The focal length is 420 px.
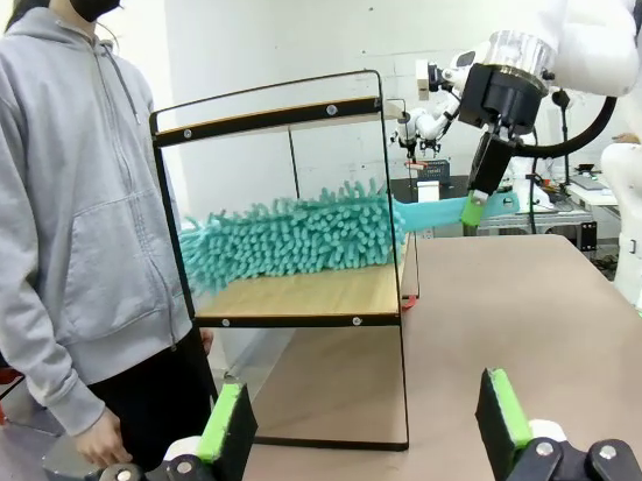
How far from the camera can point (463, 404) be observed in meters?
0.450

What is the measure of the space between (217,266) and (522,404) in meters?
0.378

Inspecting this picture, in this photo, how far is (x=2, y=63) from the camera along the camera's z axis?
1.361ft

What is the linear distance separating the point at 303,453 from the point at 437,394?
180 millimetres

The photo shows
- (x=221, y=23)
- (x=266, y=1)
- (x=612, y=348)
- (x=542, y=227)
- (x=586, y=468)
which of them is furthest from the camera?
(x=266, y=1)

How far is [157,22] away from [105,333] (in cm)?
179.2

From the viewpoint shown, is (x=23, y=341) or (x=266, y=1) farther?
(x=266, y=1)

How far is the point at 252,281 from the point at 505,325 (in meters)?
0.415

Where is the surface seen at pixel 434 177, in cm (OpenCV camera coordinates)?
(60.3, -34.1, 219.9)

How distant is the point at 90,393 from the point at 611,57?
32.44 inches

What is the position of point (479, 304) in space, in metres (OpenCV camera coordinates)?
(0.278, 0.111, 0.700)

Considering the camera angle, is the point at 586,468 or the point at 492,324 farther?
the point at 492,324

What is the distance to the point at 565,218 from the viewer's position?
5.840 feet

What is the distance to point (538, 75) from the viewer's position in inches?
16.00

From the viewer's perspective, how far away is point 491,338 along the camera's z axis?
1.925 ft

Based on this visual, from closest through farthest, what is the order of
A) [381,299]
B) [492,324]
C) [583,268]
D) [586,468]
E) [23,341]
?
[586,468] → [381,299] → [23,341] → [492,324] → [583,268]

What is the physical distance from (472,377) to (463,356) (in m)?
0.053

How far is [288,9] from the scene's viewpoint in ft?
10.149

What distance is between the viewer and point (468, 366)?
52.5 cm

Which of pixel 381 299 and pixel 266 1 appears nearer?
pixel 381 299

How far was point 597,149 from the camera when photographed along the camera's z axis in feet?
9.539

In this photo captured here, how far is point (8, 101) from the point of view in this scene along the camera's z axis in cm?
41.9

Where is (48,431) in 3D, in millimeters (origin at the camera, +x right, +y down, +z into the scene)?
(-1229, 834, 1475)
